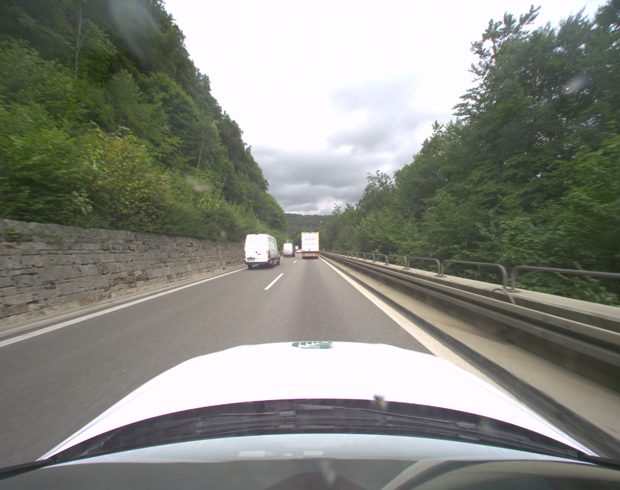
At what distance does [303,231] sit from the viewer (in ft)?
117

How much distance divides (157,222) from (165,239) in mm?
980

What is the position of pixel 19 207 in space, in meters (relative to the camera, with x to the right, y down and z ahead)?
(-7.23, -0.92, 6.17)

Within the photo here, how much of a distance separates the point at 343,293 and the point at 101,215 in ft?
29.2

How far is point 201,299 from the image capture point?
24.9 feet

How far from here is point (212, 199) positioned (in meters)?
18.9

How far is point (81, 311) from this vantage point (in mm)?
6375

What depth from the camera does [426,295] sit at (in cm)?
618

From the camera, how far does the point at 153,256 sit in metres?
10.6

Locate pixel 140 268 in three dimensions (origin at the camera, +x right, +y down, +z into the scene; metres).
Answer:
(-6.54, 0.89, 9.57)

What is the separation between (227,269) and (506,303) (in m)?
17.7

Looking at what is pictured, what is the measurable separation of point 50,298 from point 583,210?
596 inches

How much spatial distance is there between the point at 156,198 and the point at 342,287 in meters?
8.37

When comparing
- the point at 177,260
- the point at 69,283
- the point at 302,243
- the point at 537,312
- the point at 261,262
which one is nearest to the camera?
the point at 537,312

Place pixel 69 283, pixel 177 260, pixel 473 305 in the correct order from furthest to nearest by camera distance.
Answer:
pixel 177 260 → pixel 69 283 → pixel 473 305

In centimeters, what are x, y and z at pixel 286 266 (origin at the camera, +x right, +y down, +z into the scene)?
(-214, 188, 2242)

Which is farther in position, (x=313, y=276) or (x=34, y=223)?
(x=313, y=276)

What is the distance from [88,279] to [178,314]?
144 inches

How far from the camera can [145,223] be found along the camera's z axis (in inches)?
410

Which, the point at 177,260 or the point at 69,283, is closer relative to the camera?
the point at 69,283

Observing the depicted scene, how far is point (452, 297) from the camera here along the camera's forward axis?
192 inches

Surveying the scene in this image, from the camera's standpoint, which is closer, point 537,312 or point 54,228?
point 537,312

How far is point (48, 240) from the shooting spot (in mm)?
6460
